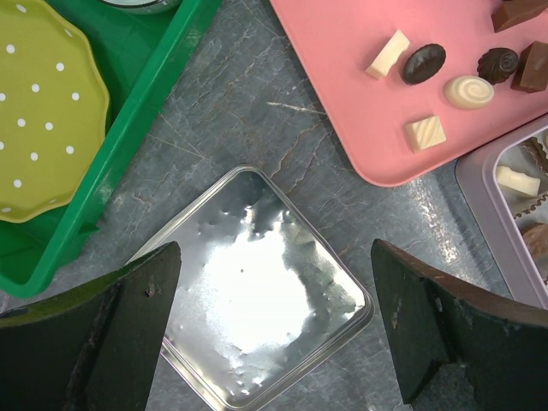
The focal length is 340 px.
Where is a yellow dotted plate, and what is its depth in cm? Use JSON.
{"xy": [43, 111], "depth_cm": 29.9}
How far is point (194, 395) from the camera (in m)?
0.329
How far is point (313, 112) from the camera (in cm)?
29.7
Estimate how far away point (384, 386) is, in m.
0.317
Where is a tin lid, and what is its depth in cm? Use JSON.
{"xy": [257, 308], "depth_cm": 31.5}
